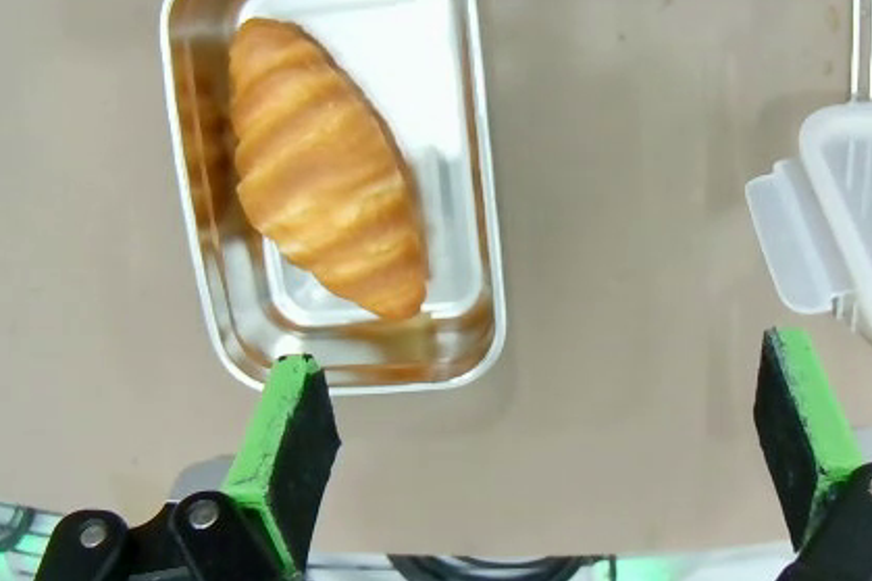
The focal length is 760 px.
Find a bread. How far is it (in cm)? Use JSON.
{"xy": [327, 190], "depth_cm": 29.5}
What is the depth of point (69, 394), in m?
0.370
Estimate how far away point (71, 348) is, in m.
0.363
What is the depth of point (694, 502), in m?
0.380
